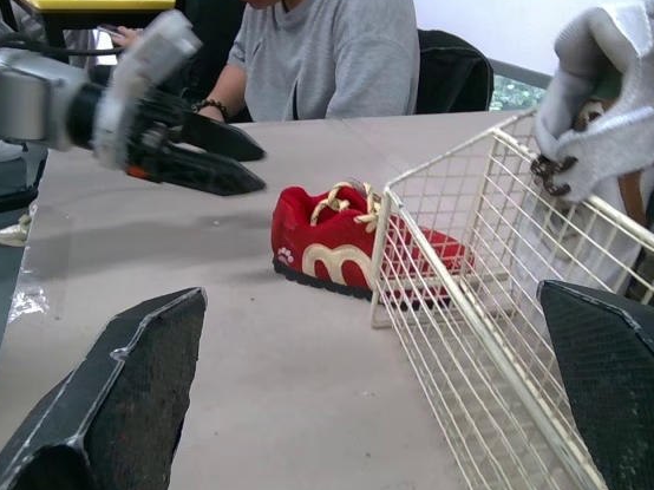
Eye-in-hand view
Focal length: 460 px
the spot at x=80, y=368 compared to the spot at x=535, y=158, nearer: The spot at x=80, y=368
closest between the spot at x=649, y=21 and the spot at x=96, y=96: The spot at x=649, y=21
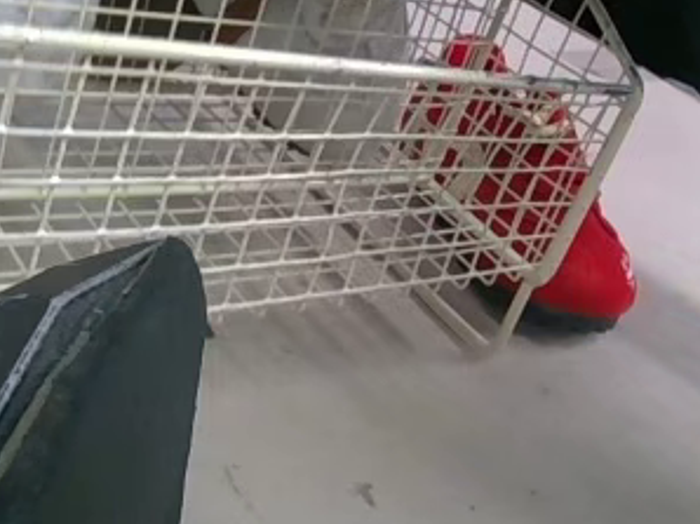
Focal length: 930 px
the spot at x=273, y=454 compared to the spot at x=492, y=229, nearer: The spot at x=273, y=454
